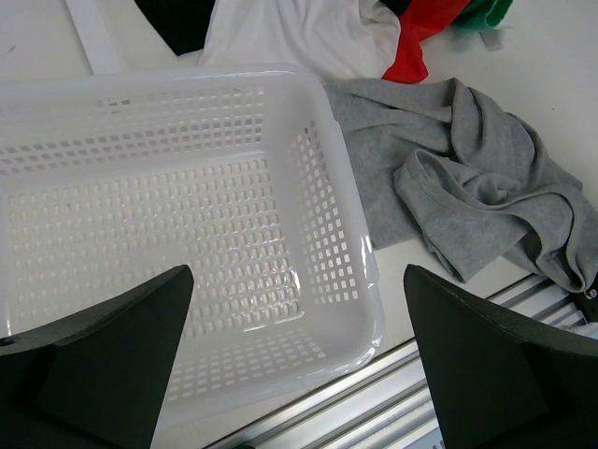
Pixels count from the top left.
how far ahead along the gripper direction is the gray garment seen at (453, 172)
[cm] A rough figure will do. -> 23 centimeters
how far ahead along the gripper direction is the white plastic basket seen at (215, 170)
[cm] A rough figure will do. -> 21 centimeters
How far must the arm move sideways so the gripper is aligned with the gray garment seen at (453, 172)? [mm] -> 171 millimeters to the right
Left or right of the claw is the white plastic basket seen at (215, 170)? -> left
